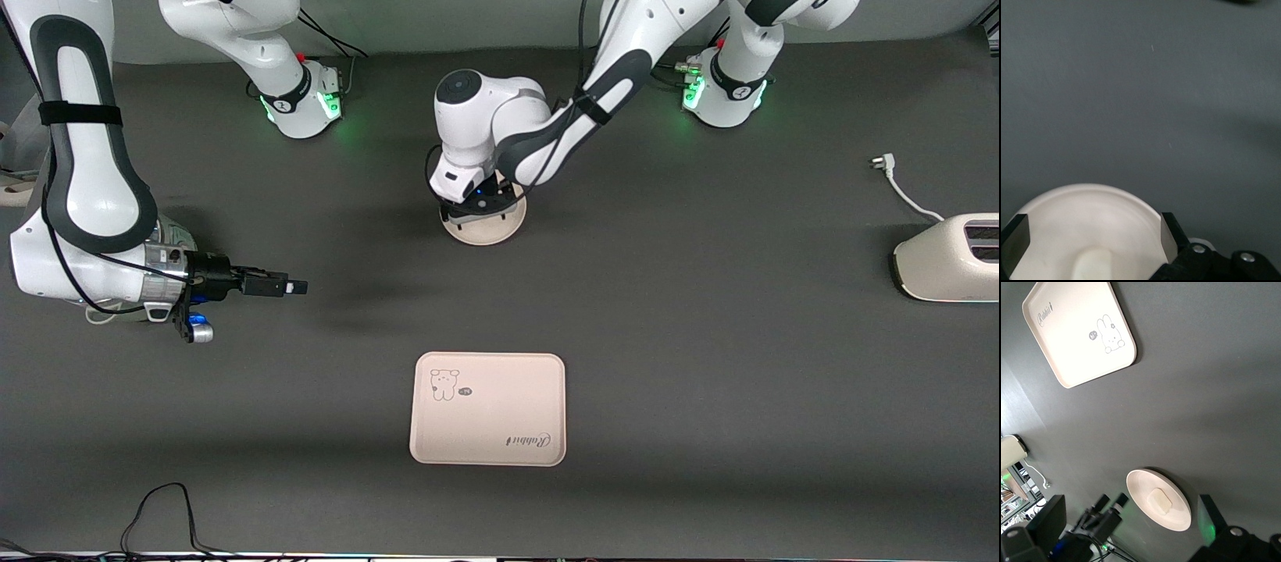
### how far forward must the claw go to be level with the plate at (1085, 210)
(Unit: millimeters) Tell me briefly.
Still 82 mm.

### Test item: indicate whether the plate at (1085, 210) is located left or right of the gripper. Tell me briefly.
Should be left.

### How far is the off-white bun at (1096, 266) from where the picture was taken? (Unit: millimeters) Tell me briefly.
246 mm.

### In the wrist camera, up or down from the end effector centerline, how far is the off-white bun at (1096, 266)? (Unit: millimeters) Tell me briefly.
Target offset 80 mm down.

